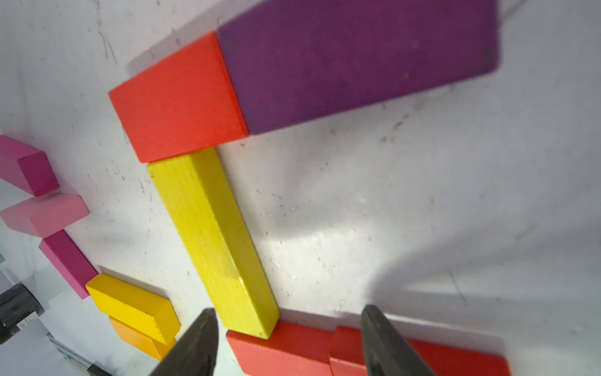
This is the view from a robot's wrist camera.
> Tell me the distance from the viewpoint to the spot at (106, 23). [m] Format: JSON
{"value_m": 0.095}
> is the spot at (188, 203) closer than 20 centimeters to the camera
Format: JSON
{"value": true}
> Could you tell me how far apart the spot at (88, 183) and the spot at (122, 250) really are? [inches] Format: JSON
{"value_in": 2.0}
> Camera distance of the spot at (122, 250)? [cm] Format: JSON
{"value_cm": 17.9}
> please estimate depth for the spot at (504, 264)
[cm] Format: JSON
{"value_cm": 7.7}
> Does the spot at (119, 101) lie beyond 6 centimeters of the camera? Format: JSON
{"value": true}
